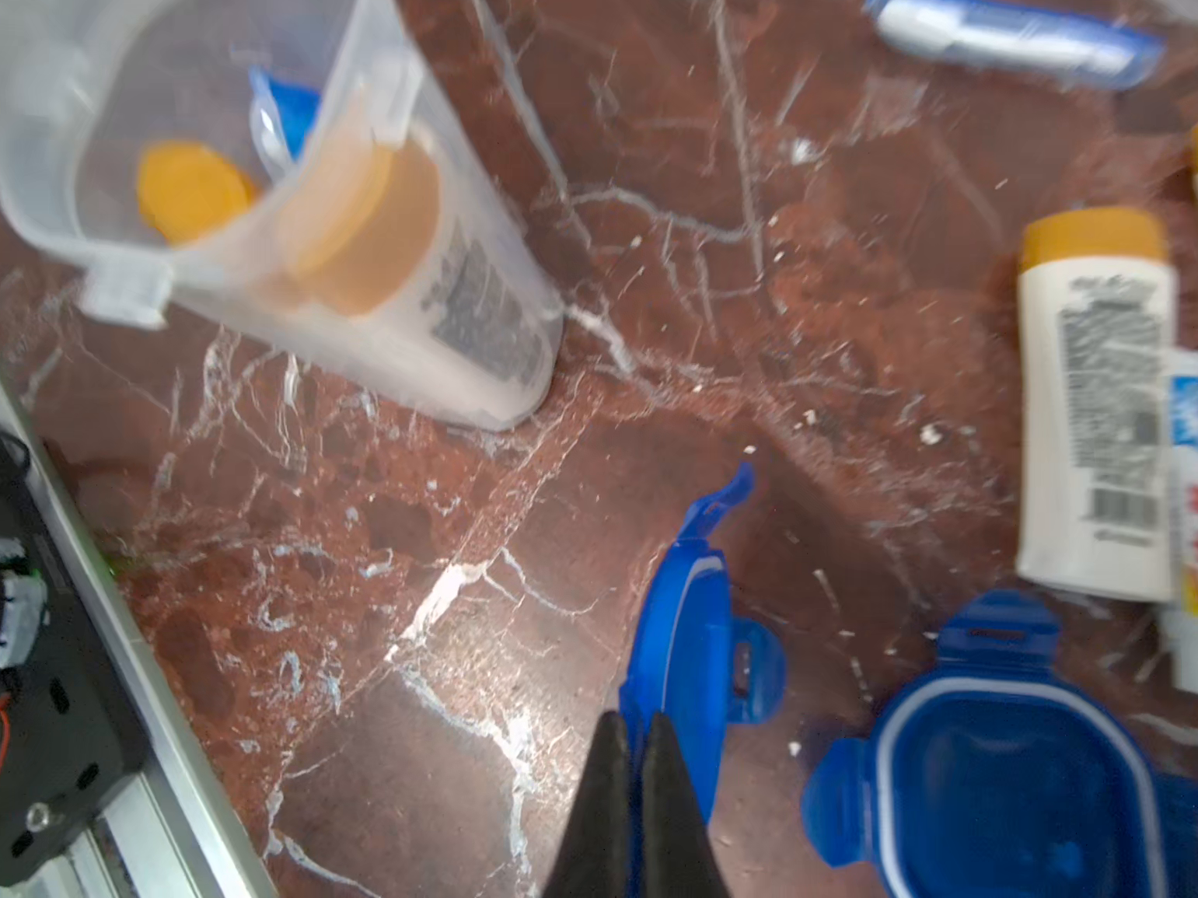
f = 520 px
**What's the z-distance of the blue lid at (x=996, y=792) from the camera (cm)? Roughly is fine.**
17 cm

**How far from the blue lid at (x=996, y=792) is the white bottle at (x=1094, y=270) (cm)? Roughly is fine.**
16 cm

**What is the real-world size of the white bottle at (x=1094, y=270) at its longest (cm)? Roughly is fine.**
12 cm

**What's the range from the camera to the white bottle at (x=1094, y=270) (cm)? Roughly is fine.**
17 cm

